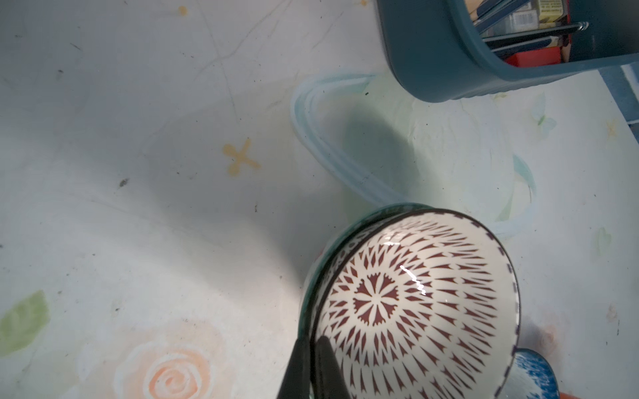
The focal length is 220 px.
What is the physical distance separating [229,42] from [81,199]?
11.8cm

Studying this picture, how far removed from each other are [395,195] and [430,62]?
0.09 metres

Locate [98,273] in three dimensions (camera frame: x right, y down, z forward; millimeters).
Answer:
(-116, 30, 121)

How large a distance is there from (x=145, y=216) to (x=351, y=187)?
13.3cm

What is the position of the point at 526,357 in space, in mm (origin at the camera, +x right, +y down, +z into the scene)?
(163, 103, 169)

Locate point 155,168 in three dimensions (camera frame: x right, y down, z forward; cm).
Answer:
(-9.0, -2.4, 12.8)

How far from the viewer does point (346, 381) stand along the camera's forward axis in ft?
0.43

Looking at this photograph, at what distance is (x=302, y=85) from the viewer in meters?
0.15

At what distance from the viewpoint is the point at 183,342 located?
0.445ft

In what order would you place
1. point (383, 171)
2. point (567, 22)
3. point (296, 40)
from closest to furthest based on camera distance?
point (296, 40) < point (383, 171) < point (567, 22)

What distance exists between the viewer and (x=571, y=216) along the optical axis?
278 millimetres

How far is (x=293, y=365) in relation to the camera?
0.246ft

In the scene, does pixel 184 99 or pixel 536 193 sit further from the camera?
pixel 536 193

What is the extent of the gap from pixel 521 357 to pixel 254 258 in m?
0.21

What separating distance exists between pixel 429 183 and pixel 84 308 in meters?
0.24

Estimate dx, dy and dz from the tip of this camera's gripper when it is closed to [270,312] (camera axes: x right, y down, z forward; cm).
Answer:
(-2.9, 1.3, 5.8)

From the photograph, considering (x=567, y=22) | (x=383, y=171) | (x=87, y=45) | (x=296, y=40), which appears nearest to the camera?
(x=87, y=45)

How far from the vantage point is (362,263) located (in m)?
0.15

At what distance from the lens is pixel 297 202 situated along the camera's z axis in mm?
157

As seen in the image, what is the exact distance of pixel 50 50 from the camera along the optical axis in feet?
0.37

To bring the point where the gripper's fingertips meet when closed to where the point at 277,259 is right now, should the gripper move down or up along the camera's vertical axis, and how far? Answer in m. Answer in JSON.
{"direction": "up", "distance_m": 0.020}

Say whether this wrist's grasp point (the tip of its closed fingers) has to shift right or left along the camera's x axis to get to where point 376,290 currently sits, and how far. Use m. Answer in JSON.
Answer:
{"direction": "right", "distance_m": 0.044}

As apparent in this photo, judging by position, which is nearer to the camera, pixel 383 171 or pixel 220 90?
pixel 220 90

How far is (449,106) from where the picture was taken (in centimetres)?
19.8

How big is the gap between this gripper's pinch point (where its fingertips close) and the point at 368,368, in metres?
0.07

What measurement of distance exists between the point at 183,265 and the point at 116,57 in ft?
0.37

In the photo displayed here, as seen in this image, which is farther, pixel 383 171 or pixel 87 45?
pixel 383 171
